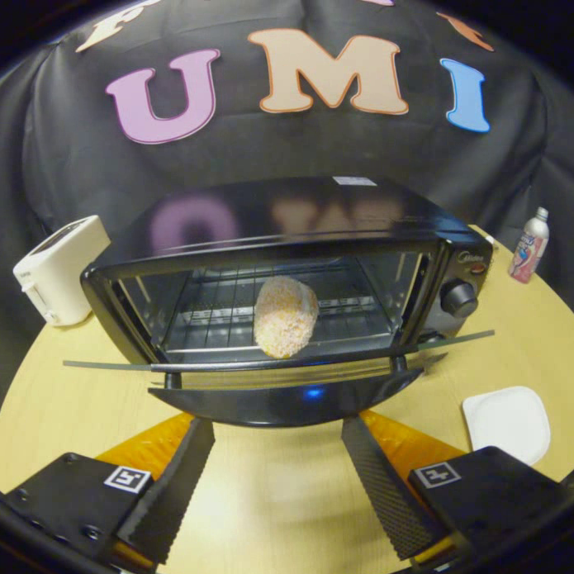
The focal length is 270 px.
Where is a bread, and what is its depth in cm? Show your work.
Pixel: (286, 306)
Opposite edges: (254, 309), (313, 327)
Size in pixels = √((313 − 254)² + (327 − 309)²) = 62 px
Physical size ≈ 5.4 cm
Distance = focal length × physical size ÷ size in pixels = 270 × 5.4 ÷ 62 = 23.5 cm
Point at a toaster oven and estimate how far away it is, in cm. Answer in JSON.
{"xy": [348, 234], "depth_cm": 17.5}
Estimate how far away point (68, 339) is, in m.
0.382
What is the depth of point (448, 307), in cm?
19.6
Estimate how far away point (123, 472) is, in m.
0.061
